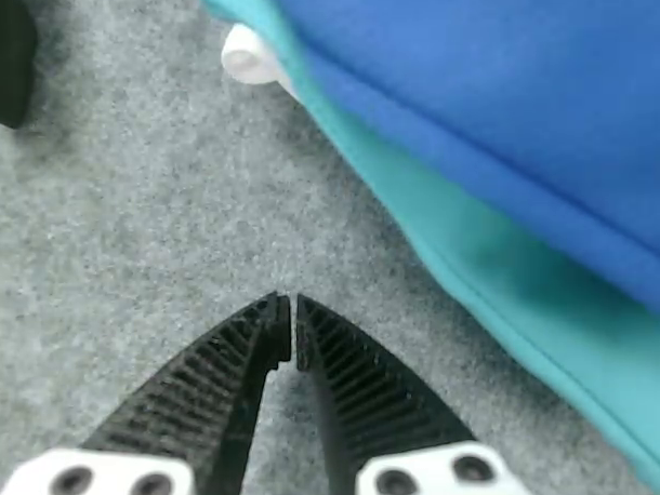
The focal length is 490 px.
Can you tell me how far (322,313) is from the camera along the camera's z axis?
0.401 feet

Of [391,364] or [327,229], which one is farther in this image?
[327,229]

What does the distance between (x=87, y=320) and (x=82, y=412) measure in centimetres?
2.4

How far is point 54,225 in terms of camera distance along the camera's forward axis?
0.132 meters

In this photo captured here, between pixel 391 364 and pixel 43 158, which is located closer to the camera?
pixel 391 364

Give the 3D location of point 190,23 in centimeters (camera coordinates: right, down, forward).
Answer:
(-3.9, -6.3, 13.7)

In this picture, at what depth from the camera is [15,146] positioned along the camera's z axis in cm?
13.3

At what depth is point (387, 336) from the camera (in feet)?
0.441

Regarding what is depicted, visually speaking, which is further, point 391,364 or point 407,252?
point 407,252

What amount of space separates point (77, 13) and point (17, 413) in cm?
11.1

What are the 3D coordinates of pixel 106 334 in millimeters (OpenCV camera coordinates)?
(-60, 23, 131)

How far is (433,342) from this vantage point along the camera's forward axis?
0.441 ft

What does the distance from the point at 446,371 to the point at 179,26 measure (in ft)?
0.395

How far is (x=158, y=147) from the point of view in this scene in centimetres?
13.5

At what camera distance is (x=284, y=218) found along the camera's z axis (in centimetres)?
13.4

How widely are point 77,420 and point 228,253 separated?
0.059 meters

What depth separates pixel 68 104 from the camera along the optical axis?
0.442 feet

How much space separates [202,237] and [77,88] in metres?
0.054

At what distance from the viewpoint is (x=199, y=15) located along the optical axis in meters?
0.137

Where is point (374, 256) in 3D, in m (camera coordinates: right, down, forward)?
(0.012, 0.003, 0.135)

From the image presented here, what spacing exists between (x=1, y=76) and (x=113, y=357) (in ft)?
0.254
